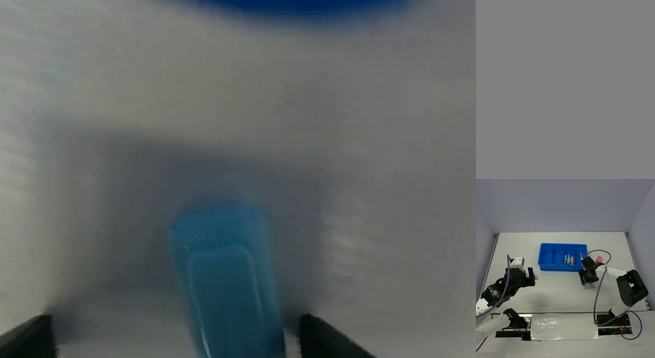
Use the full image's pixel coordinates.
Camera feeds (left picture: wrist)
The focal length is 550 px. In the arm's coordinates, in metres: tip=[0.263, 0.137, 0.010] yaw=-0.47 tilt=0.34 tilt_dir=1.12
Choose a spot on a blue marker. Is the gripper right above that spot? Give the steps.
Blue marker: at (233, 347)
Where the gripper would land: (174, 327)
Gap right in the picture ≈ 0.014 m
Gap up in the picture ≈ 0.007 m (measured parallel to the ground, though from here the point appears below the landing spot)
Picture right, in the arm's axes = (cos(yaw), sin(yaw)) = (cos(-0.47), sin(-0.47)) = (0.892, -0.453)
Picture up, in the arm's axes = (-sin(yaw), cos(yaw)) = (0.453, 0.892)
Move = gap right · picture right + gap up · picture up = 0.014 · (0.892, -0.453) + 0.007 · (0.453, 0.892) = (0.016, 0.000) m
Goal = tip + move = (0.263, 0.137) + (0.016, 0.000) = (0.279, 0.137) m
Length of the move = √(0.016² + 0.000²) = 0.016 m
Lined up (within 0.02 m)? 0.016 < 0.02, so yes
